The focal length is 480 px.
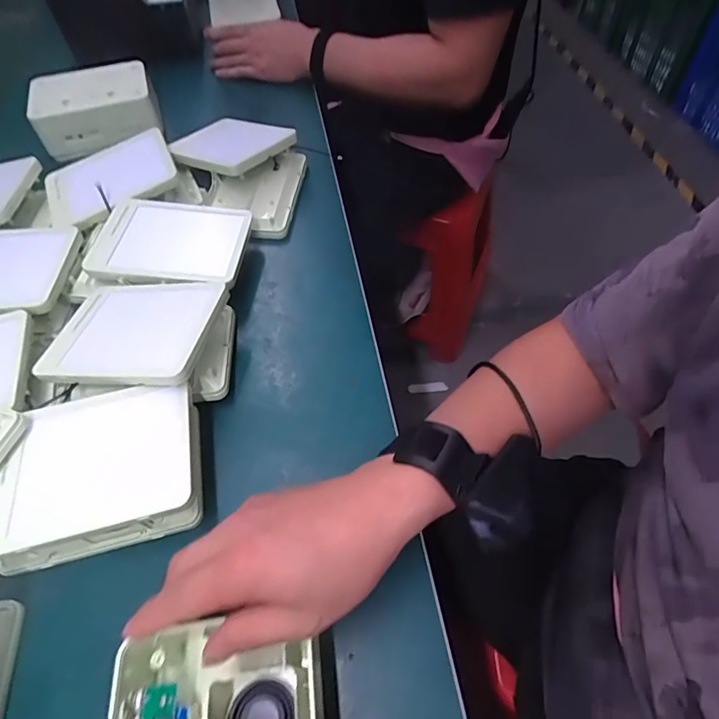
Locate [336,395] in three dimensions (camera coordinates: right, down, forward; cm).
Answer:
(-1.9, 2.9, 40.4)

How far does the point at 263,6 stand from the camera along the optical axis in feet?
2.348

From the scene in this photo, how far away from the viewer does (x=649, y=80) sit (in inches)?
63.42

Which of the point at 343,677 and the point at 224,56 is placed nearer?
the point at 343,677

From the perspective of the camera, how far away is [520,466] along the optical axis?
0.287 metres

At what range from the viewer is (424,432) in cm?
29.6

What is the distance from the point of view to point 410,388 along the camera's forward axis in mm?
1220

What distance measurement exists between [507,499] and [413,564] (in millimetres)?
98

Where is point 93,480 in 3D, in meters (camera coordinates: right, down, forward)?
(-0.181, 0.082, 0.335)

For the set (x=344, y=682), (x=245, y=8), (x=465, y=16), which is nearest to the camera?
(x=344, y=682)

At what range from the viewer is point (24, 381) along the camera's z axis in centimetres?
37.3

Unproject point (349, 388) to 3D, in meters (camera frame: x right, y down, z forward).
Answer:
(-0.008, 0.024, 0.405)

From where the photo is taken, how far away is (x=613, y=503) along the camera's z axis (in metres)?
0.409

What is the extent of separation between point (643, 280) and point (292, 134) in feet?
1.326

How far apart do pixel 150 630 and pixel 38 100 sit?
614mm

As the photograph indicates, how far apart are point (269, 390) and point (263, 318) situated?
8.1 cm

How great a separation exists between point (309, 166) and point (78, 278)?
0.279m

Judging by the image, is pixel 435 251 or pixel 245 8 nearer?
pixel 245 8

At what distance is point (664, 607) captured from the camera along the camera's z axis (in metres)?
0.273

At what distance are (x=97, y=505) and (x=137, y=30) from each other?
27.54 inches

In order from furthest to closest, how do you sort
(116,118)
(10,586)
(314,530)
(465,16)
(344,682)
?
(116,118) → (465,16) → (10,586) → (344,682) → (314,530)

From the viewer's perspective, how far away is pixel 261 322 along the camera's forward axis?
0.450 m
